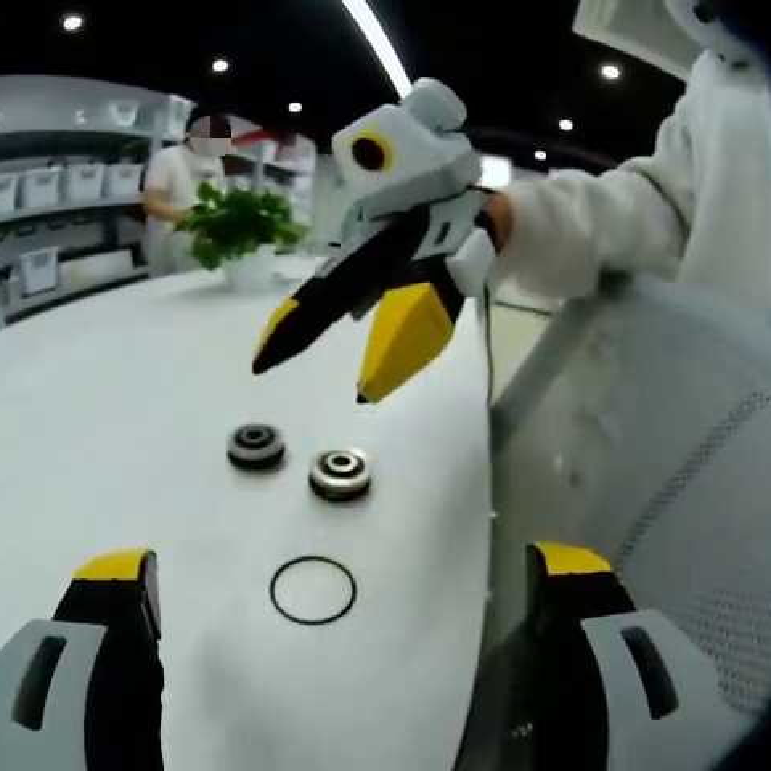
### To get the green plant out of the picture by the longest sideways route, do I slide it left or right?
right

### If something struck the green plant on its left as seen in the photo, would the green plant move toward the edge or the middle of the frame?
the middle

